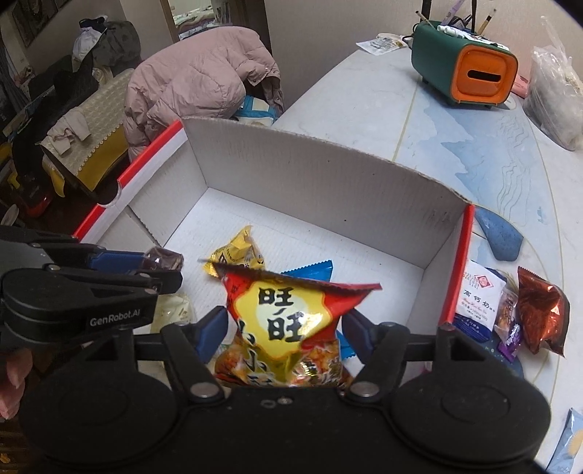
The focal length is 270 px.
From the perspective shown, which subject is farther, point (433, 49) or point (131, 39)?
point (131, 39)

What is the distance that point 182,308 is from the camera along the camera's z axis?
20.1 cm

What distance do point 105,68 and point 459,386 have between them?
6.112ft

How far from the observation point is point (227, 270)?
5.52 inches

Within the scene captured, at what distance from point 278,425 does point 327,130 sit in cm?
38.7

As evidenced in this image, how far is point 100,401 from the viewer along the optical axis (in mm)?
44

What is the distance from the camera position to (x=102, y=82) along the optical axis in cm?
110.6

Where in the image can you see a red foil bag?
(539, 314)

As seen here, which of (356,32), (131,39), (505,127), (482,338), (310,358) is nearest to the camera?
(310,358)

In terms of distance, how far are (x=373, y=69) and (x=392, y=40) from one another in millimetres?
248

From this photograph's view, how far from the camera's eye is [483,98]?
0.36m

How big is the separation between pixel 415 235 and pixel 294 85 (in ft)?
3.71

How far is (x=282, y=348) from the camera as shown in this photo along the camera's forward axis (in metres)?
0.12

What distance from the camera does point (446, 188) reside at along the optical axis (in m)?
0.16

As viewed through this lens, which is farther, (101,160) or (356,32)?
(101,160)

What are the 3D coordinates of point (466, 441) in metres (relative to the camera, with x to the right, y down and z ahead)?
(0.035, 0.038, 0.034)

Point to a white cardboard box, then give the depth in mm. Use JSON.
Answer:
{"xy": [310, 182], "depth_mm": 237}

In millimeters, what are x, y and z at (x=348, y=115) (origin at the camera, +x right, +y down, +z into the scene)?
(98, -208, 385)

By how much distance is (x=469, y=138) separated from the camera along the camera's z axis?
345mm

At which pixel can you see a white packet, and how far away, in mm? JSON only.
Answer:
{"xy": [481, 295], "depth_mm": 209}
